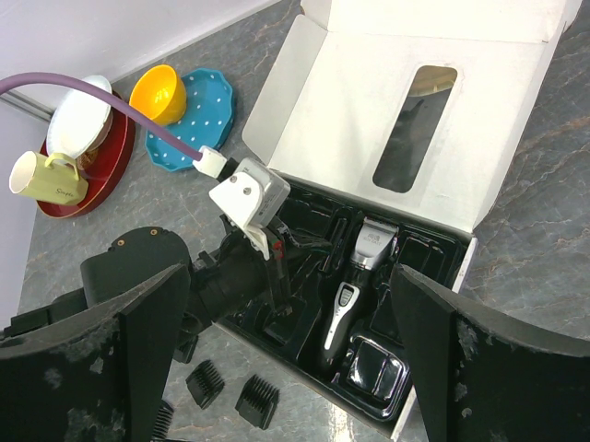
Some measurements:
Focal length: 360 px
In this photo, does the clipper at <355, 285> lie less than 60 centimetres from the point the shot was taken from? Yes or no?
yes
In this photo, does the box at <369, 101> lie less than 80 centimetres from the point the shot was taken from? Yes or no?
yes
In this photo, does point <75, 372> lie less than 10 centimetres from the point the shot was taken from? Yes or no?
yes
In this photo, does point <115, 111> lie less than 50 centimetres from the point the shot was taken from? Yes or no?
no
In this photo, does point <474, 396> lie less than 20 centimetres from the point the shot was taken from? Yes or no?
yes
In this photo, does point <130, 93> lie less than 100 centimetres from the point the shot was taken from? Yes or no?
yes
